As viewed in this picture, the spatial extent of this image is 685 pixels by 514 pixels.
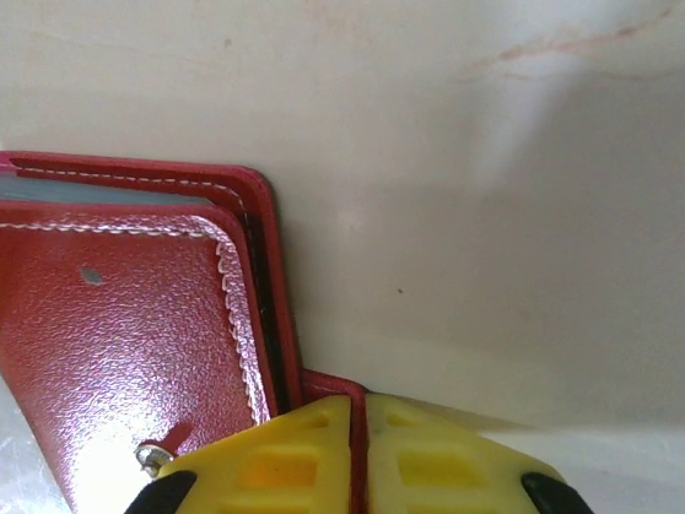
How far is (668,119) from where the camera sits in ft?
0.17

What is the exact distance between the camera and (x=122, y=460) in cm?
11.2

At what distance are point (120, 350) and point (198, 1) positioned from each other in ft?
0.20

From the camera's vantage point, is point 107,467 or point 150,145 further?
point 107,467

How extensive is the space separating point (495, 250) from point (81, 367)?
8.3 centimetres

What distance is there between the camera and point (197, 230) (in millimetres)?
71

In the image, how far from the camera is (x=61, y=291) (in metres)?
0.09

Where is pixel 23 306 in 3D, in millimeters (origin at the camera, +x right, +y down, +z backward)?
(-60, 9, -92)

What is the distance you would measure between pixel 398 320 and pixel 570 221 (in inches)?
1.22

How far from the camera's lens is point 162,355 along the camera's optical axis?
87 mm

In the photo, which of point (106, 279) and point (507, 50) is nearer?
point (507, 50)

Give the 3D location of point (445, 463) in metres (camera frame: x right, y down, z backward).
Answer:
(0.015, 0.030, -0.071)

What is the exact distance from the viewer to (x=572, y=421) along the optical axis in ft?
0.24

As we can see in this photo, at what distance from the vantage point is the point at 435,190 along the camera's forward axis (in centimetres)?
6.5

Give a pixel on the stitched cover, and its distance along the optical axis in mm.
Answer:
(111, 323), 87 mm

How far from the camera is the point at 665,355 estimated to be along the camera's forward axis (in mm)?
63

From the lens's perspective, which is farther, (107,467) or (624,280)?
(107,467)
